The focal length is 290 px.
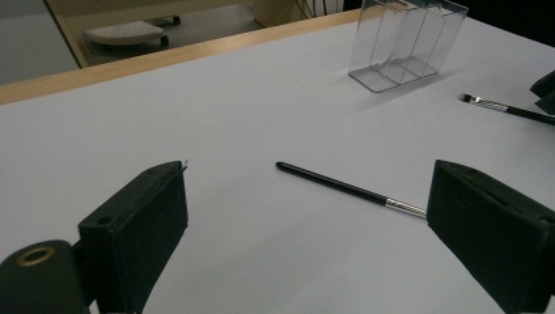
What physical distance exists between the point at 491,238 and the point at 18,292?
0.099 m

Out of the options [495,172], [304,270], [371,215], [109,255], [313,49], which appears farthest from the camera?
[313,49]

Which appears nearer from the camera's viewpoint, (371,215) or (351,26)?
(371,215)

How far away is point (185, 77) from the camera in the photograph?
0.376 m

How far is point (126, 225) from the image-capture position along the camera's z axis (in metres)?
0.062

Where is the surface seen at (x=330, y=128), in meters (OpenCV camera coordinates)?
(0.057, -0.030, 0.309)

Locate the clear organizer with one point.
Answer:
(405, 45)

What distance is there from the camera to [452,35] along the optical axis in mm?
359

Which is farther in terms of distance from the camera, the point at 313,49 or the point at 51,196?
the point at 313,49

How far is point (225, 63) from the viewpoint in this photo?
0.405 metres

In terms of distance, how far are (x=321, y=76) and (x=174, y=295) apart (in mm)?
311

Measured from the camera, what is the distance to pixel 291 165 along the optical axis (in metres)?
0.265

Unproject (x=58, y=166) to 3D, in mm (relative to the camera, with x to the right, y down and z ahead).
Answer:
(-203, 9, 260)

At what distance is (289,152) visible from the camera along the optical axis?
28.2 centimetres

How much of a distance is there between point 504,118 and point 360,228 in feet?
0.814

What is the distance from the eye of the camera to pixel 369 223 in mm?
228

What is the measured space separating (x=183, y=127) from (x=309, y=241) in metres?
0.181

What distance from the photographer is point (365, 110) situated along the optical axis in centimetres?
33.4
